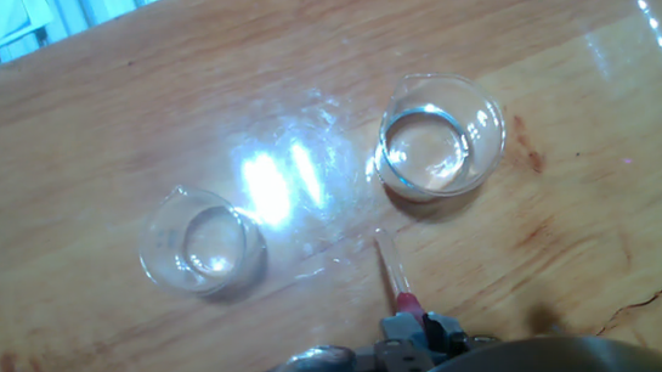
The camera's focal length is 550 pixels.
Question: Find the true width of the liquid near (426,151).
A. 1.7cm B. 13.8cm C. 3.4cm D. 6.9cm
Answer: D

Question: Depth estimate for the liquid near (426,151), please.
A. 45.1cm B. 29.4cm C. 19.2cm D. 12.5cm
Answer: A

